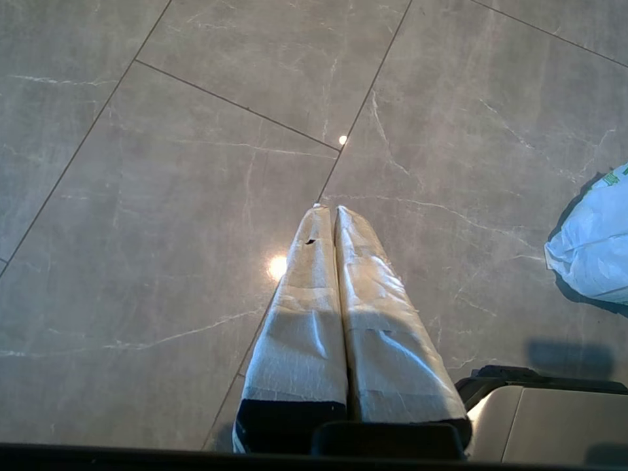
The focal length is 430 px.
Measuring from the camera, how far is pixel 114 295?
0.686 meters

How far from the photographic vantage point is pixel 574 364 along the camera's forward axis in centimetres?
74.5

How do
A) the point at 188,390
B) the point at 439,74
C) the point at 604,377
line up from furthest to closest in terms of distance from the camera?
the point at 439,74 > the point at 604,377 > the point at 188,390

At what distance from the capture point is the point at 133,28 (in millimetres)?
797

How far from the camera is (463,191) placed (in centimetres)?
79.4

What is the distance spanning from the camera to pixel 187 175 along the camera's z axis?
744mm

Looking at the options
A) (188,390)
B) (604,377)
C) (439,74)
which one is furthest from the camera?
(439,74)

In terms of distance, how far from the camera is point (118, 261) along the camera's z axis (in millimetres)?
699

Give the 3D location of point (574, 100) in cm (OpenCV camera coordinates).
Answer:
(50.9, -26.5, 86.3)

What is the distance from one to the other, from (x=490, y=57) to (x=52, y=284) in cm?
91.5

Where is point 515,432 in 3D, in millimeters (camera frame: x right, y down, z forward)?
(210, 206, 450)

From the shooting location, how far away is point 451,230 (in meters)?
0.774

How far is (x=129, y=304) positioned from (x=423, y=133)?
0.608 metres

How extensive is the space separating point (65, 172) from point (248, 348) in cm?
44.4

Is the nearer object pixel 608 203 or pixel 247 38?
pixel 608 203

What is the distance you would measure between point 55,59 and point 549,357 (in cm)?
103.5

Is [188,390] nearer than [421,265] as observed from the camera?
Yes

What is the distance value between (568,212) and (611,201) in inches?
5.61

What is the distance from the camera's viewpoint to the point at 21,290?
67.3 cm

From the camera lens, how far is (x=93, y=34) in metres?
0.785

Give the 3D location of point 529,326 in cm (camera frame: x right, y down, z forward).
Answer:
(37.2, 15.8, 75.2)

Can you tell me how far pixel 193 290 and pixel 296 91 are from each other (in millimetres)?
413

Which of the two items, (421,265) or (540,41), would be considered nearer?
(421,265)
